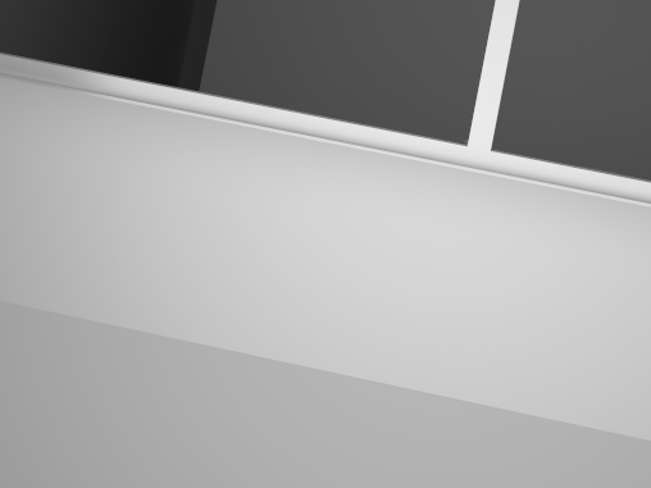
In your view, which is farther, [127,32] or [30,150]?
[127,32]

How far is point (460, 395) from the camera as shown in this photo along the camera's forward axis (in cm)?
425

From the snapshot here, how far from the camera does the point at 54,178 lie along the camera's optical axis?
14.4ft

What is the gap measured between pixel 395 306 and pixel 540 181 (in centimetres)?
83

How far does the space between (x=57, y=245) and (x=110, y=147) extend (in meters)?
0.42

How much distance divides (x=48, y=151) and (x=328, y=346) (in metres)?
1.29

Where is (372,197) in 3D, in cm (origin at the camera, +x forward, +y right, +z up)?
(421, 17, 17)

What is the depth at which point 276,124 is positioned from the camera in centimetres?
391

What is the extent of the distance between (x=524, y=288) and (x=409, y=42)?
556 cm

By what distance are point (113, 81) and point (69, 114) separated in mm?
442

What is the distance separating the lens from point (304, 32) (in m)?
9.55

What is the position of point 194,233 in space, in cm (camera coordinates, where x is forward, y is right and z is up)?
(434, -49, 4)

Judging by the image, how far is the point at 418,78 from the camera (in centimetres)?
943

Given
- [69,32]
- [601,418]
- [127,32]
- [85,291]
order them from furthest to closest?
[127,32]
[69,32]
[85,291]
[601,418]

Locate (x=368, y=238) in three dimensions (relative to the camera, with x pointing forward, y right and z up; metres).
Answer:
(4.23, 0.16, 0.02)

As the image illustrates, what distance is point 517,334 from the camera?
4183 millimetres

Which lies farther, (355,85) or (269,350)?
(355,85)

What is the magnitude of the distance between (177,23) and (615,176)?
1020cm

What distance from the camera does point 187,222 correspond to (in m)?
4.34

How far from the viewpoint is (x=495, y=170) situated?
3761 mm

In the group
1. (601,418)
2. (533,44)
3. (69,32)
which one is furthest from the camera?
(69,32)

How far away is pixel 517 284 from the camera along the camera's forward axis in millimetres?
4158

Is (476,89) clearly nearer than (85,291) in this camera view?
No
